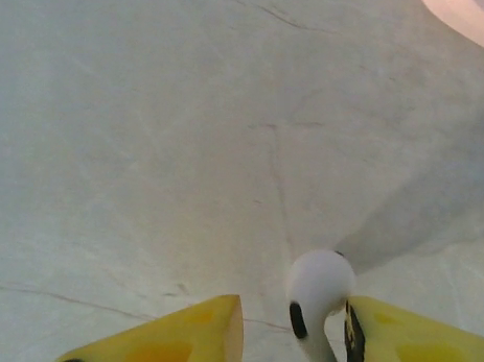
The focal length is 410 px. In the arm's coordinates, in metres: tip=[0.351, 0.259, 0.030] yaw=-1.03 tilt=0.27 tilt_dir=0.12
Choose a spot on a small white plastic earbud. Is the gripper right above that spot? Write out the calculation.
Small white plastic earbud: at (321, 276)
Spot straight below the gripper: (287, 287)
Gap right in the picture ≈ 0.008 m
Gap up in the picture ≈ 0.003 m
Picture right, in the arm's axes = (cos(yaw), sin(yaw)) = (cos(-1.03), sin(-1.03)) = (0.515, -0.857)
Picture up, in the arm's axes = (-sin(yaw), cos(yaw)) = (0.857, 0.515)
Move = gap right · picture right + gap up · picture up = 0.008 · (0.515, -0.857) + 0.003 · (0.857, 0.515) = (0.007, -0.005) m
New position = tip + move = (0.351, 0.259) + (0.007, -0.005) = (0.358, 0.254) m
Length of the move = √(0.007² + (-0.005)²) = 0.009 m
Lined up (within 0.02 m)? 0.009 < 0.02, so yes
